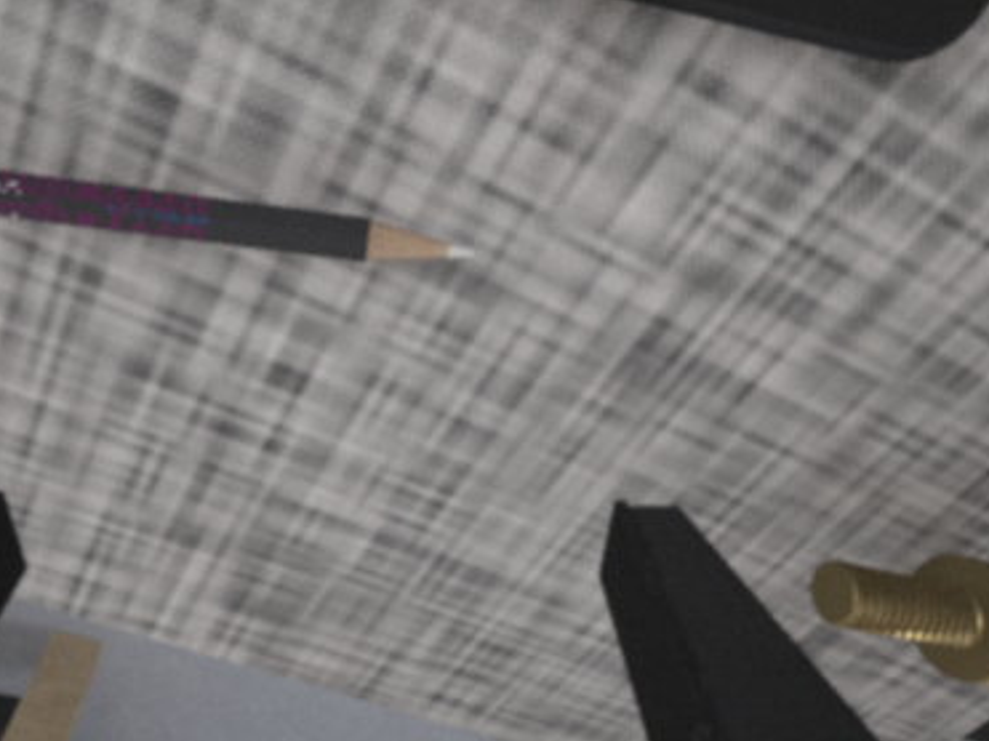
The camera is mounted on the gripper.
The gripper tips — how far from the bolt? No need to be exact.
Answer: 0.12 metres
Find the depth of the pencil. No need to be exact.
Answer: 0.10 metres
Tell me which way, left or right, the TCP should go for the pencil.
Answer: left
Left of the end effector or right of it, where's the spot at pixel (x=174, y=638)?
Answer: left
